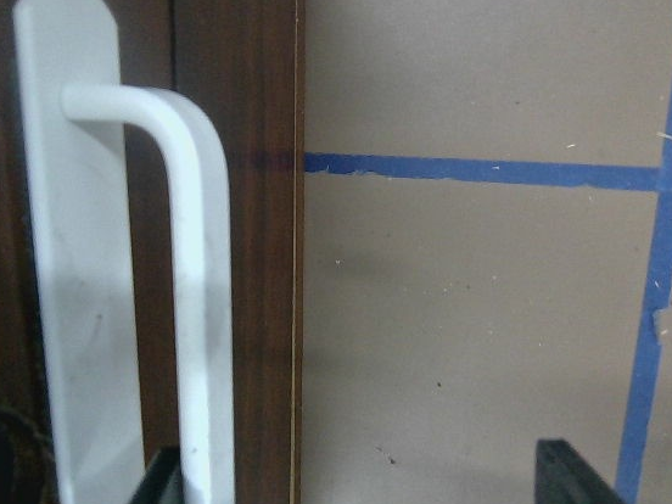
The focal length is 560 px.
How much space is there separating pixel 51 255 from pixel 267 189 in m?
0.125

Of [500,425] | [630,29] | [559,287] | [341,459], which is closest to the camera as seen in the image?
[630,29]

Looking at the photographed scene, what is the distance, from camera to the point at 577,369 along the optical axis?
26.1cm

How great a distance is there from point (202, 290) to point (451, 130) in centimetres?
17.2

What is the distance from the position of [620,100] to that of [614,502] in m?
0.175

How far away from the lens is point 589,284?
25.2cm

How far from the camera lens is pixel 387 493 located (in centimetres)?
30.3

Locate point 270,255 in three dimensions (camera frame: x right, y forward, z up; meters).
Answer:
(-0.028, 0.245, -0.001)

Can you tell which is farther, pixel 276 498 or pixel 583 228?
pixel 276 498

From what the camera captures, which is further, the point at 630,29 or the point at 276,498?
the point at 276,498

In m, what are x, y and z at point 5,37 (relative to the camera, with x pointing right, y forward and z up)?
(-0.064, 0.106, 0.041)

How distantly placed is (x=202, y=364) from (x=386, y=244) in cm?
16.6

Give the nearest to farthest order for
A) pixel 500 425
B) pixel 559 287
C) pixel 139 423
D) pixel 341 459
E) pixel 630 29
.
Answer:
pixel 139 423, pixel 630 29, pixel 559 287, pixel 500 425, pixel 341 459

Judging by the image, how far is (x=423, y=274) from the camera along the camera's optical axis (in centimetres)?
27.3

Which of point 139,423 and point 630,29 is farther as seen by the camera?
point 630,29

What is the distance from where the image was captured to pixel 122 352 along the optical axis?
0.460 ft

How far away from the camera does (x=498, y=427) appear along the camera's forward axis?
0.278 m

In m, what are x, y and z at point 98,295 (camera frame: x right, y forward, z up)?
(-0.056, 0.131, -0.010)

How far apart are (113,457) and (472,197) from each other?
0.184m

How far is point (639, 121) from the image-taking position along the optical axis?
9.19 inches

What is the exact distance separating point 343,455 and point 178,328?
212 millimetres

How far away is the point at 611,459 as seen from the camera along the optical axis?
0.870 ft

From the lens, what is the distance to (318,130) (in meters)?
0.272
